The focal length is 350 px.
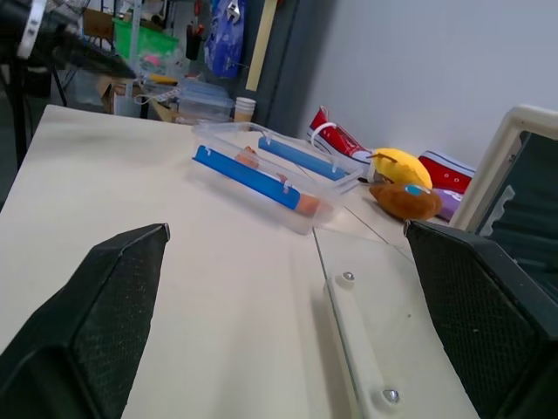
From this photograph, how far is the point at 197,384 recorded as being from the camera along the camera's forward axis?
0.653ft

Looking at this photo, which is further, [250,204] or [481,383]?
[250,204]

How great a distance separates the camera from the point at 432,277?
0.088 meters

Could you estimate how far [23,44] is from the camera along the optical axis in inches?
13.94

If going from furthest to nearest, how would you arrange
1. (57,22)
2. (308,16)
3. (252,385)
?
(308,16) → (57,22) → (252,385)

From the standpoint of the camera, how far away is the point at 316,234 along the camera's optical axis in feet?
1.298

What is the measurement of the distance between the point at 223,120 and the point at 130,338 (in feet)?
3.800

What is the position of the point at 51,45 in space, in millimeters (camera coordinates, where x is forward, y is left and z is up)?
(378, 246, 179)

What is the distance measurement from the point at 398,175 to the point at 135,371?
0.522 m

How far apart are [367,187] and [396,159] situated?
79mm

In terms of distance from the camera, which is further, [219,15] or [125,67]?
[219,15]

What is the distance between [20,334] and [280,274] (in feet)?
0.872

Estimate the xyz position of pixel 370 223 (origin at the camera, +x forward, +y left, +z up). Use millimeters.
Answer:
(462, -128, -21)

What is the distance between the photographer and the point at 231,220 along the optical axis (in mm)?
382

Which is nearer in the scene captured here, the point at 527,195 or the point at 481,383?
the point at 481,383

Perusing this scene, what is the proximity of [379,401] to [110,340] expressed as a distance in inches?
6.44

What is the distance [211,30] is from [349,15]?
0.444m

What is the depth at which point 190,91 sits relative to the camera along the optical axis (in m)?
1.172

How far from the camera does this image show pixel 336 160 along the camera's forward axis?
1.570ft

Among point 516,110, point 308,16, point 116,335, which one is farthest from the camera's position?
point 308,16

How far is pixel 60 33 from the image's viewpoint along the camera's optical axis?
37.6 centimetres

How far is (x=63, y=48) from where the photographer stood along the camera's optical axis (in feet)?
1.262

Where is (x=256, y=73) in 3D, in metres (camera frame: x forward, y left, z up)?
(1.070, 0.056, 0.416)
